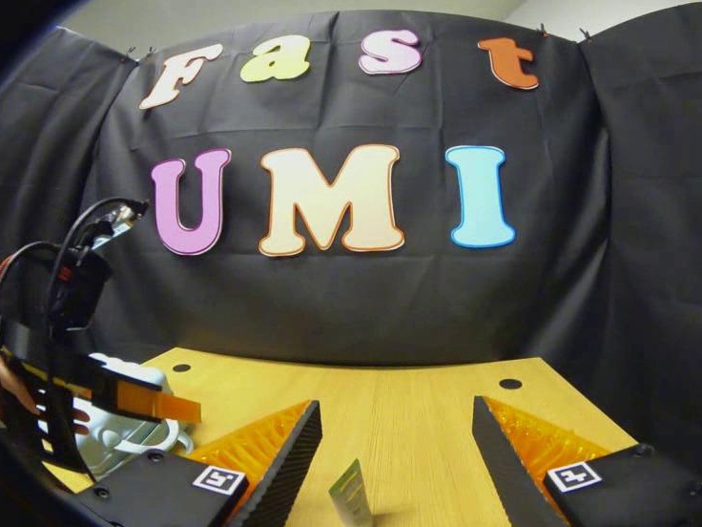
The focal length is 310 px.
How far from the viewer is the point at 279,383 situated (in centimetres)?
67.4

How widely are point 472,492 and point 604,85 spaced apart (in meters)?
1.344

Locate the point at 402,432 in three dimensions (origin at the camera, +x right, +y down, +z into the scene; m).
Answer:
(0.079, 0.342, 0.466)

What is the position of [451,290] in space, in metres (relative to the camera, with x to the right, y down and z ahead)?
(0.251, 0.078, 0.735)

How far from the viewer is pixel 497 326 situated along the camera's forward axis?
28.47 inches

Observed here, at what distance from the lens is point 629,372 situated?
1.747 ft

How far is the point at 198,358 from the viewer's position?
805mm

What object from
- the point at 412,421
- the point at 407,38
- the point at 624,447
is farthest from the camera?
the point at 407,38

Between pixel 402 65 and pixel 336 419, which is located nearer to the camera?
pixel 336 419

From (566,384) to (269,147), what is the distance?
104.7 centimetres

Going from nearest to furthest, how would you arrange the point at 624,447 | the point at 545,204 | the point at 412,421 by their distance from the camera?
1. the point at 624,447
2. the point at 412,421
3. the point at 545,204

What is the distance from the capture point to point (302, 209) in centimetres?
79.4

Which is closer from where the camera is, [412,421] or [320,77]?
[412,421]

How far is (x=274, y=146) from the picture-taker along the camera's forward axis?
81.3 centimetres

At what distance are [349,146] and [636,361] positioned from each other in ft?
3.479

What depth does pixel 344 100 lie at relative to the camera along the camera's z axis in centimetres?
80.3

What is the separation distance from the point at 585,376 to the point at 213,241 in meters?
1.207

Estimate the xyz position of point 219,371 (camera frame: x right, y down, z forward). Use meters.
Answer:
(-0.362, 0.320, 0.723)

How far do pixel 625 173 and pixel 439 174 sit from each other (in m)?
0.598

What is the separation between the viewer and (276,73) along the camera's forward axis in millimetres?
830

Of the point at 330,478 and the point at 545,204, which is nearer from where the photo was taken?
the point at 330,478

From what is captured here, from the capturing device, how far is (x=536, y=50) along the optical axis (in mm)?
731

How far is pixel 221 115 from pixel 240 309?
69.3 cm
